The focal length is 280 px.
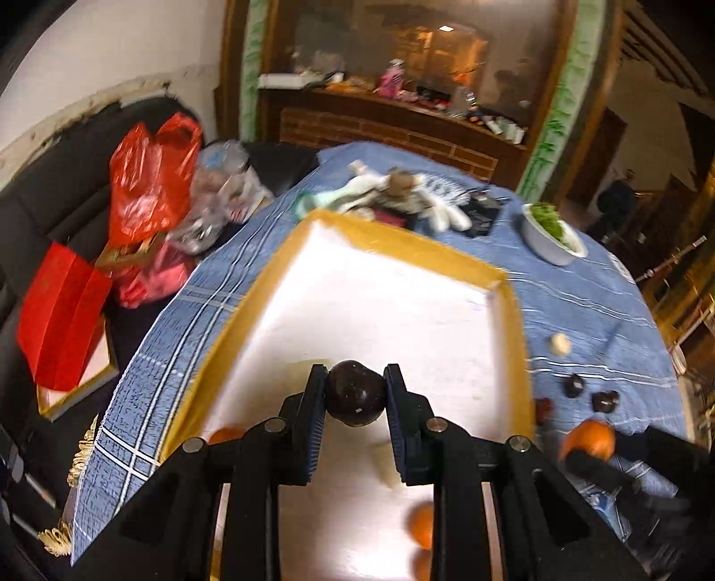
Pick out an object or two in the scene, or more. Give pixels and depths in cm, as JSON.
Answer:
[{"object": "yellow-rimmed tray", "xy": [514, 313], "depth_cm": 24.3}, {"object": "smooth dark plum", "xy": [355, 393], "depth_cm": 10.5}]

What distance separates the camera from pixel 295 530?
126 mm

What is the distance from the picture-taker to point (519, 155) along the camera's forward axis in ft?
2.968

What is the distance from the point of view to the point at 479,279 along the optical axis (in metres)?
0.290

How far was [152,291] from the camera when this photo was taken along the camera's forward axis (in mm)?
542

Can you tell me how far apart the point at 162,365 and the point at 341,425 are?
14.2 centimetres

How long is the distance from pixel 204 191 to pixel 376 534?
91.6cm

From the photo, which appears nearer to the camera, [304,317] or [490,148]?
[304,317]

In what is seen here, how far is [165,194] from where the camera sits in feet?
1.711

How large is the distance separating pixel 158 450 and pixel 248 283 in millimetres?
167

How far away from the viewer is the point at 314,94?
911mm

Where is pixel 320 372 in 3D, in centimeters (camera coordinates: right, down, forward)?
(-1.5, 3.0, 11.3)

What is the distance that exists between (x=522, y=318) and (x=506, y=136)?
1011mm

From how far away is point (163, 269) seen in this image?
556mm

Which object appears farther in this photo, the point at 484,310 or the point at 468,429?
the point at 484,310

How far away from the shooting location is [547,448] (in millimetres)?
182

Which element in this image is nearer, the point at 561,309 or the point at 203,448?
the point at 203,448

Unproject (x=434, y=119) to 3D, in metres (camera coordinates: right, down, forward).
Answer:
(0.312, -0.724, 0.898)
